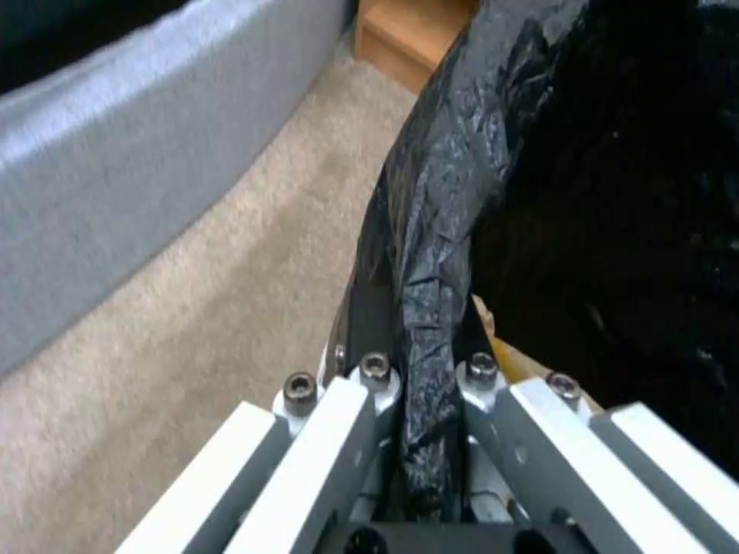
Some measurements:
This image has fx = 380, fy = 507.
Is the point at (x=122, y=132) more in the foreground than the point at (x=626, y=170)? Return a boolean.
false

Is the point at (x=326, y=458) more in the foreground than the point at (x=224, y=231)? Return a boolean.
true

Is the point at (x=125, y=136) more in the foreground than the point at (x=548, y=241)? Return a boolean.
false

